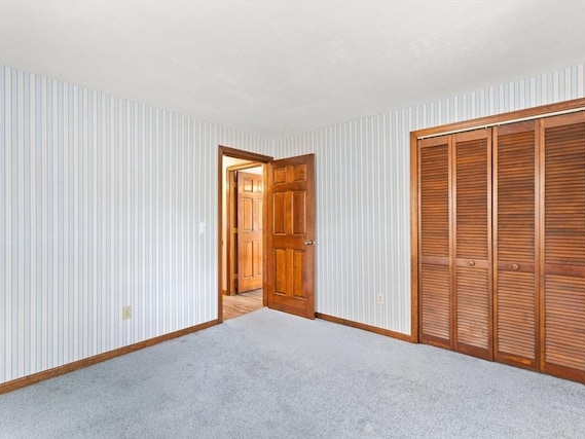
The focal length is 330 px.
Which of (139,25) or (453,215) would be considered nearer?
(139,25)

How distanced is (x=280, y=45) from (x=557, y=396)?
2.98 meters

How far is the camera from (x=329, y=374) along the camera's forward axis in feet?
8.41

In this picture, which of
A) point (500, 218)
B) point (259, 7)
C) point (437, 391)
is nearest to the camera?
point (259, 7)

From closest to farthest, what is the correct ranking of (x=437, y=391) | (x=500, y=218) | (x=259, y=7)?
(x=259, y=7)
(x=437, y=391)
(x=500, y=218)

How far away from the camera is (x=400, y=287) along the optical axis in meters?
3.33

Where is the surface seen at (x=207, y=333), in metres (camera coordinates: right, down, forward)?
(-0.91, 1.21, 3.51)

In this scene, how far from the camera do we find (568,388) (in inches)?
92.0

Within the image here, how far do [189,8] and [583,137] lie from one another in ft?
9.12

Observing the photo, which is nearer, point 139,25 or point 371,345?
point 139,25

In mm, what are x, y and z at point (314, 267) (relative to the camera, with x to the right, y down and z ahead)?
(265, 591, 4034)

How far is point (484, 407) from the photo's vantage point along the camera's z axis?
2.11 metres

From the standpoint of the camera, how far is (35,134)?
2.50m

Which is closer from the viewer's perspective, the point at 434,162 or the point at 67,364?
the point at 67,364

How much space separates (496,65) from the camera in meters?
2.38

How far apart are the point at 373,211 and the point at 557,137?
1.64 meters

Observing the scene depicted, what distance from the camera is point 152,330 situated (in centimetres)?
321

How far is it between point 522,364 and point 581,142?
176 cm

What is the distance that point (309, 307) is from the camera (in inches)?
159

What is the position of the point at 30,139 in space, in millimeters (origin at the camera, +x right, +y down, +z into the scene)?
(-1956, -598, 2475)

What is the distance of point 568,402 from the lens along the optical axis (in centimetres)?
217

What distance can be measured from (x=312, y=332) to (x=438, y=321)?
1267 millimetres

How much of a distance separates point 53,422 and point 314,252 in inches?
110
